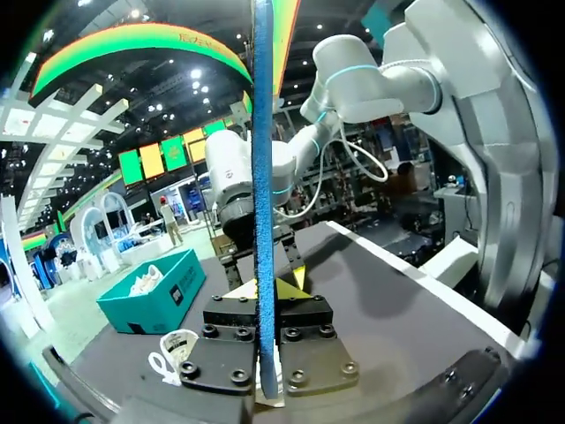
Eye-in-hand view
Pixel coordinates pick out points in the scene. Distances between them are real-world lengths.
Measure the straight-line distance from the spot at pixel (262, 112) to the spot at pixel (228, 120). 7.36 m
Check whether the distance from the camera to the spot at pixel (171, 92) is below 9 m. yes
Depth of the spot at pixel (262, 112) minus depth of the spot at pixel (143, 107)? -4.15 m
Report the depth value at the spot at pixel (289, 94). 6.13 m
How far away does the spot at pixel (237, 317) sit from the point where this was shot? 0.07 m
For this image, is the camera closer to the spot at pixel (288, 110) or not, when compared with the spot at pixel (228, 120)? yes
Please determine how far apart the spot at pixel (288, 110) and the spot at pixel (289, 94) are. 5.11 m
